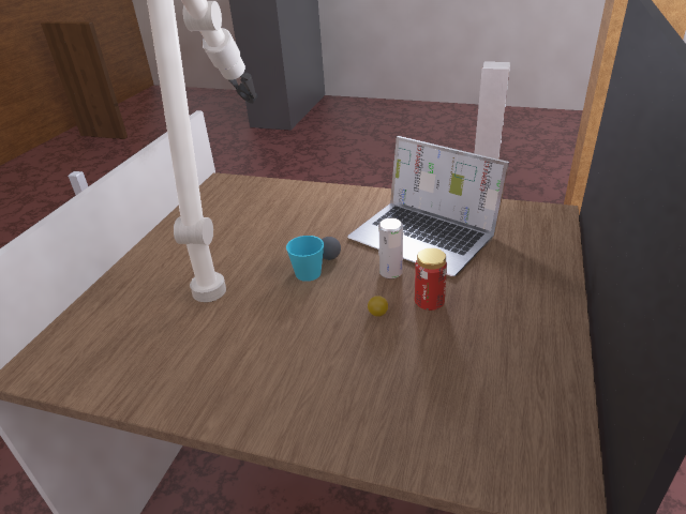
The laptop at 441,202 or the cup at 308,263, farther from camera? the laptop
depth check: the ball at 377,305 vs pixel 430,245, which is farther pixel 430,245
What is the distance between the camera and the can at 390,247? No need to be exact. about 117 cm
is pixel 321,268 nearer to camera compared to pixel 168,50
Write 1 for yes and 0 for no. 0
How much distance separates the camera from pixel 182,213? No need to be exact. about 109 cm
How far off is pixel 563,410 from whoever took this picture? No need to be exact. about 90 cm
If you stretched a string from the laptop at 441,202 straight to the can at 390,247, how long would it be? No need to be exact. about 29 cm
